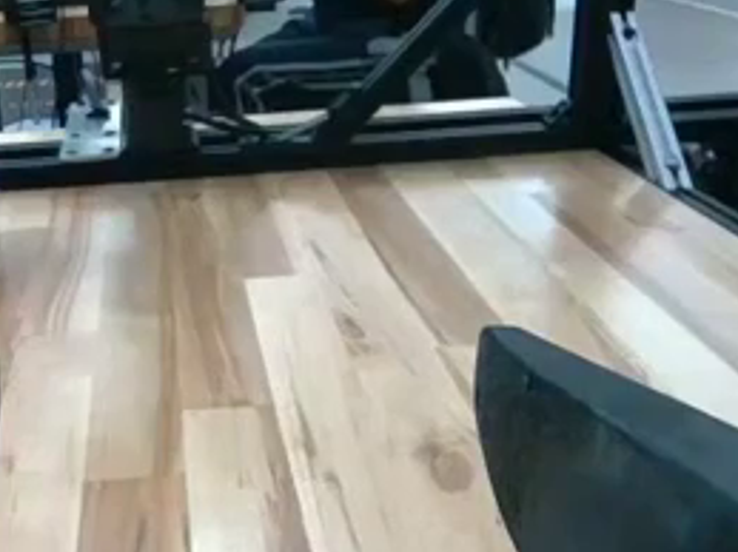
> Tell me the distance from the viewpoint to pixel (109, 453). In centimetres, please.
39.6 cm
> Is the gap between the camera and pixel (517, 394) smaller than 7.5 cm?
no
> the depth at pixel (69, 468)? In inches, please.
15.1 in
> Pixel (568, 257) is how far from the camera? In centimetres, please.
60.3 cm
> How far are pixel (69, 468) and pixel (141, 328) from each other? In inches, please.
5.1 in
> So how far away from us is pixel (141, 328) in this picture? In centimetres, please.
50.3 cm
